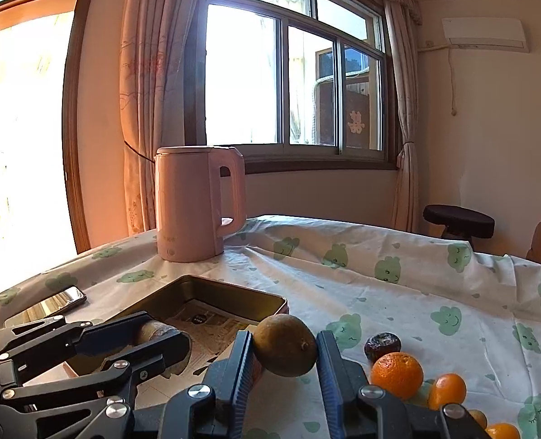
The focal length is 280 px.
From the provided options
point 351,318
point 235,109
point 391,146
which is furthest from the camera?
point 391,146

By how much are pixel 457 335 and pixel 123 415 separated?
348 millimetres

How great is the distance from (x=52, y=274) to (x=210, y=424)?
509 mm

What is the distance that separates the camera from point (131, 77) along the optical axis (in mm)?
908

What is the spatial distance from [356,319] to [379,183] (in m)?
2.030

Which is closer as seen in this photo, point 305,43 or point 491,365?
point 491,365

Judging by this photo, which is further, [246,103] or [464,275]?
[246,103]

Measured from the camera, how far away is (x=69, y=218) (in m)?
0.947

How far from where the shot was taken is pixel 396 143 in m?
2.208

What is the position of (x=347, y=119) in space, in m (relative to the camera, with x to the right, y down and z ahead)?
(0.560, -0.771, 1.941)

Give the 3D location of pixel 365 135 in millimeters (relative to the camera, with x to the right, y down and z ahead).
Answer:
(779, -726, 2172)

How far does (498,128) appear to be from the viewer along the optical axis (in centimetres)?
167.9

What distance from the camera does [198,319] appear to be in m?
0.318

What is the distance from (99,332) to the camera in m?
0.136

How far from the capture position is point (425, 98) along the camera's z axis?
7.109ft

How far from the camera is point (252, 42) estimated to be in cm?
139.4

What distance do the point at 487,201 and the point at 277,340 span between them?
2576 mm

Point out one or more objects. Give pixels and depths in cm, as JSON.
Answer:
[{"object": "dark wrinkled fruit", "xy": [383, 346], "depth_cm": 22.8}, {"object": "tray", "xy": [234, 292], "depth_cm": 31.6}, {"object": "round brownish-green fruit", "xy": [286, 355], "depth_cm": 9.9}]
